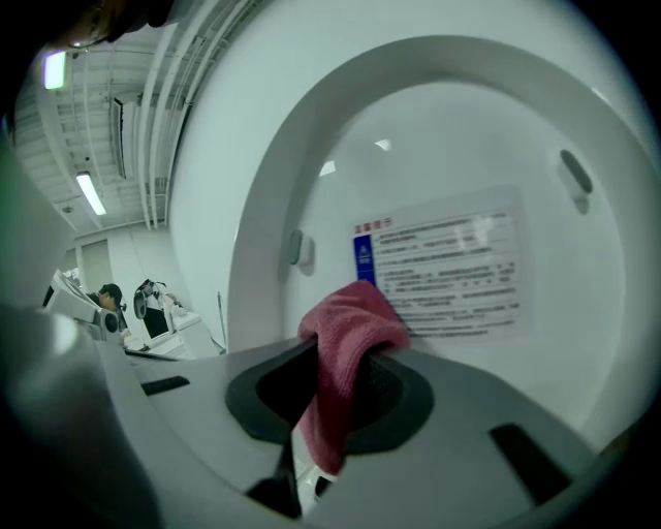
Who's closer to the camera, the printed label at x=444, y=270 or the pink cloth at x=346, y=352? pink cloth
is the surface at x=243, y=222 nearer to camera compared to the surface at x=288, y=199 Yep.
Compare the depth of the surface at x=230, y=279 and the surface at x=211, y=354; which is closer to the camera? surface at x=230, y=279
